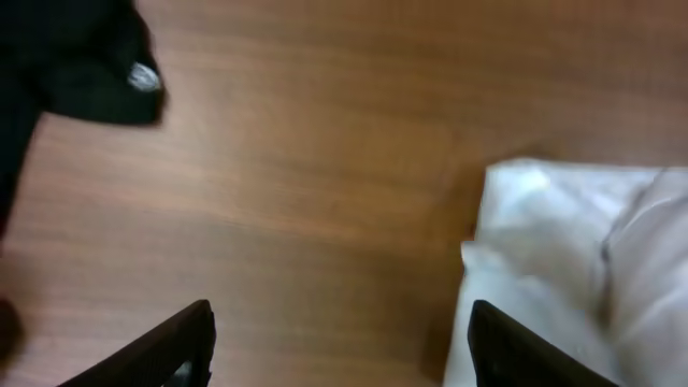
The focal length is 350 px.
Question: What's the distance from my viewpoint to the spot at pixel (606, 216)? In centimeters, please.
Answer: 27.2 cm

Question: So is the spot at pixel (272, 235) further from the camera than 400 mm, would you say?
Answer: Nope

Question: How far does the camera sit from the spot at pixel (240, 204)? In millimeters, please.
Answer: 252 mm

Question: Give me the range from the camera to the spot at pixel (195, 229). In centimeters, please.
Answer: 25.1 cm

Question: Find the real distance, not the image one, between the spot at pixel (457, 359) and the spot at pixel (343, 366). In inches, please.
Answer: 3.4 in

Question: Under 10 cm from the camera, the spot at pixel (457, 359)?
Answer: Nope

